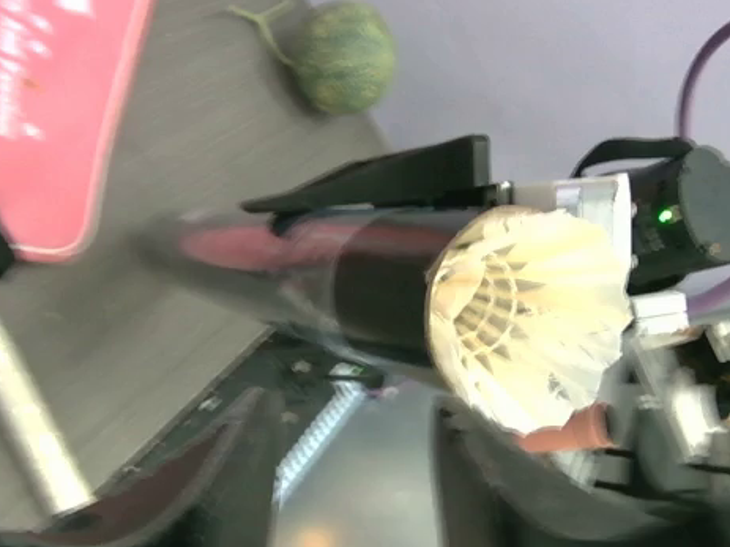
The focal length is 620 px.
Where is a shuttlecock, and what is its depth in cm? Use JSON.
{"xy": [530, 317], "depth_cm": 20.5}
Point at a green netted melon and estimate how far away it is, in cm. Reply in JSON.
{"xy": [341, 60], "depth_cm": 65.7}
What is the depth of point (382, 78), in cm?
68.7
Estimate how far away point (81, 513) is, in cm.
7.8
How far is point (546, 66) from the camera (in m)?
0.724
